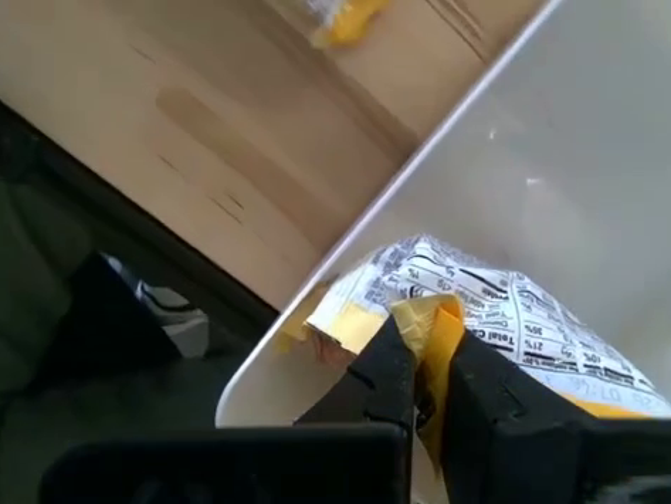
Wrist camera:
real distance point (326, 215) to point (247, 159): 38mm.
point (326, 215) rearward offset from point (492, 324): 82mm.
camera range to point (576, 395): 96mm.
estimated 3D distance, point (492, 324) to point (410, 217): 85mm.
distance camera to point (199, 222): 197mm.
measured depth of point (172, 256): 203mm.
